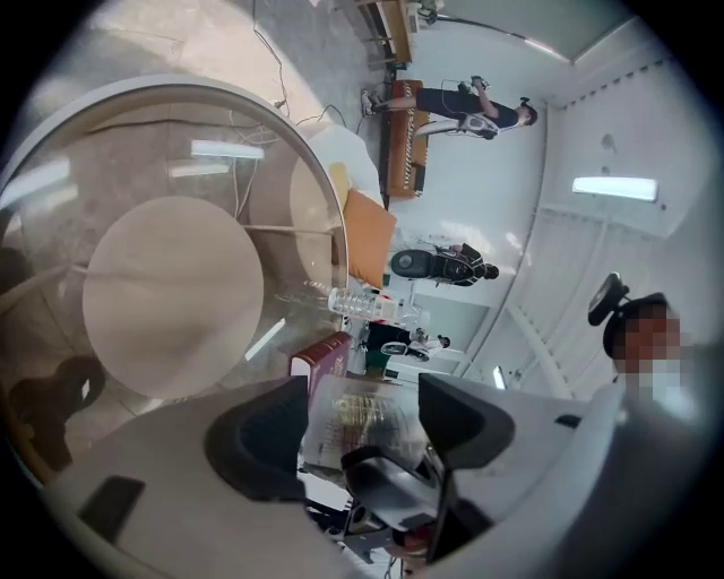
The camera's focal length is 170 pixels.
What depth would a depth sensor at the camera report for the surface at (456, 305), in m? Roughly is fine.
3.5
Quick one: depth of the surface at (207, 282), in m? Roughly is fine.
0.3
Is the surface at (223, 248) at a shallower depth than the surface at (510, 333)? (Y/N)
Y
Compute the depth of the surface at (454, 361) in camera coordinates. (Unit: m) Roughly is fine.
4.2
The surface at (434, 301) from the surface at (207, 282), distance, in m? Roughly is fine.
3.8
